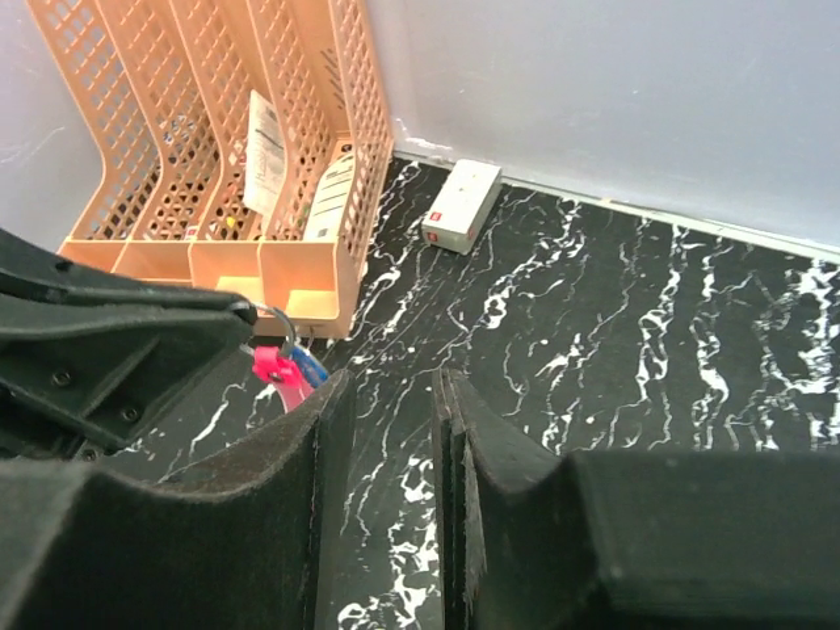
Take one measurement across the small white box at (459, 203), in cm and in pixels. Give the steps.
Actual span ≈ 6.0 cm
Endpoints: (440, 193), (486, 217)
Span in pixels = sqrt((486 - 440)^2 + (217 - 193)^2) = 52 px
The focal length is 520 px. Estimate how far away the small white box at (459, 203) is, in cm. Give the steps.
Depth = focal length * actual span / span in pixels = 520 * 6.0 / 52 = 60.0 cm
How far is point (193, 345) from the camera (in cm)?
20.2
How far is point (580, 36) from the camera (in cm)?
49.6
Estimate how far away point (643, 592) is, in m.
0.029
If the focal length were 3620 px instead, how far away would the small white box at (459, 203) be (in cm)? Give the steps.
Depth = focal length * actual span / span in pixels = 3620 * 6.0 / 52 = 417.7 cm
